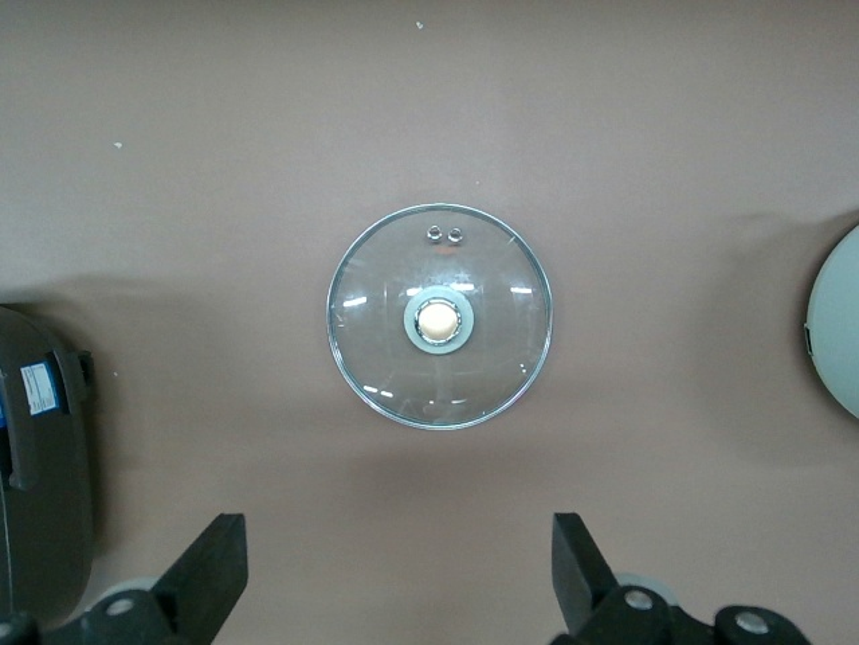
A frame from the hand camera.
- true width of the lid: 240 mm
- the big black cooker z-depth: 461 mm
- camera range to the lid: 552 mm
